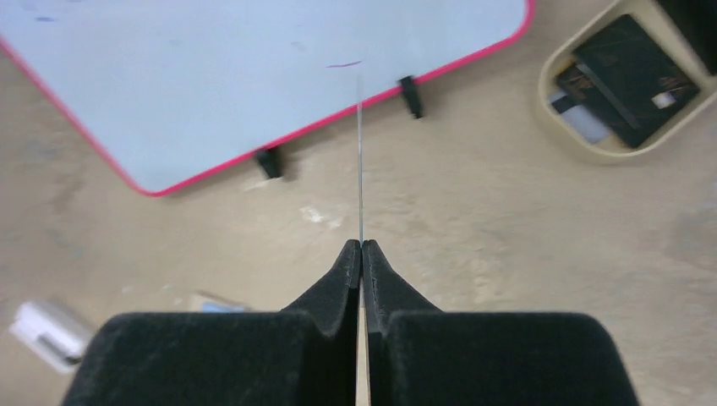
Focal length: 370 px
Input: the dark card seen at x=648, y=88 broader than 28 millimetres
Output: Yes
Input: What would a ruler say the dark card seen at x=648, y=88 is, lengthwise? No need to be exact.
Output: 90 millimetres
Input: How much distance separates the camera from the oval beige tray? No need to be exact.
Output: 303 millimetres
Input: I want to know how far the dark card seen at x=648, y=88 is from the camera. No need to be exact.
Output: 292 millimetres
Input: Measure the oval beige tray seen at x=608, y=151 to the dark card seen at x=648, y=88, straight line. No need to be exact.
Output: 57 millimetres
